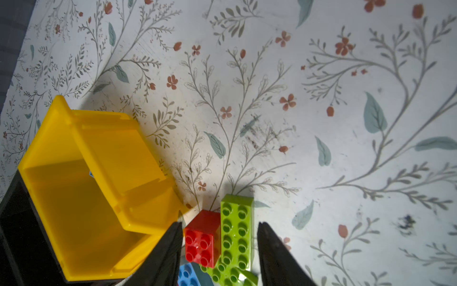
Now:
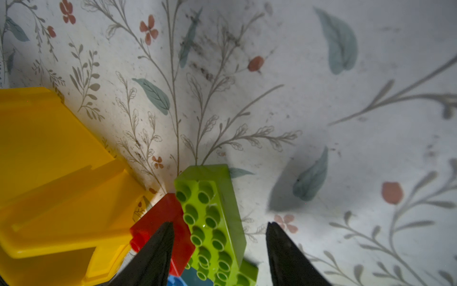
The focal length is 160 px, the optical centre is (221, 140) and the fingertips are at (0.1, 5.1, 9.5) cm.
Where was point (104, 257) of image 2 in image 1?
[140, 251]
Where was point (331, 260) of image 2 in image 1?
[308, 272]
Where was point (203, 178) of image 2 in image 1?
[242, 203]
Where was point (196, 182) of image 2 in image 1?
[237, 204]
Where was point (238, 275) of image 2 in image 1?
[245, 280]
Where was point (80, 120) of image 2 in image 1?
[146, 142]
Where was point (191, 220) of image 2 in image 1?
[228, 229]
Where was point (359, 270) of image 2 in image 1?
[324, 280]
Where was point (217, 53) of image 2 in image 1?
[263, 137]
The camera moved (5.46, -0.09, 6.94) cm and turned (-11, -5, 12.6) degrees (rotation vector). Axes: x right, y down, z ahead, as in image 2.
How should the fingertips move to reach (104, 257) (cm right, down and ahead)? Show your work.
Same point in image 1: (140, 251)
Lens distortion: small
With the camera's turn undone = (140, 251) rotated by (11, 5, -12.6) degrees = (183, 219)
Shift in x = 183 - 104 = 79 px
Pixels from centre = 183 - 221 = -38 px
Depth = (focal length * move right - pixels from centre * move ahead) / shift = (160 * 5.46 - (-38) * 6.94) / 79 = (873.6 - (-263.72)) / 79 = 1137.32 / 79 = 14.4 cm
Right of the camera: about -10.6 cm
Down from the camera: about 9.9 cm
From the fingertips = (right, down, depth) - fingertips = (-10.6, 9.9, 14.4) - (0.1, 5.1, 9.5) = (-10.7, 4.8, 4.9) cm
Between the fingers? no
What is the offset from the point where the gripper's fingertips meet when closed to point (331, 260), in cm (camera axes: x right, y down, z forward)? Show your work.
Same point in image 1: (308, 272)
Lens distortion: small, but non-square pixels can throw off triangulation
Depth by eye: about 9.8 cm
Right of the camera: about 6.7 cm
Down from the camera: about 6.9 cm
From the fingertips = (right, down, depth) - fingertips = (6.7, 6.9, 9.8) - (0.1, 5.1, 9.5) = (6.6, 1.8, 0.3) cm
Between the fingers? no
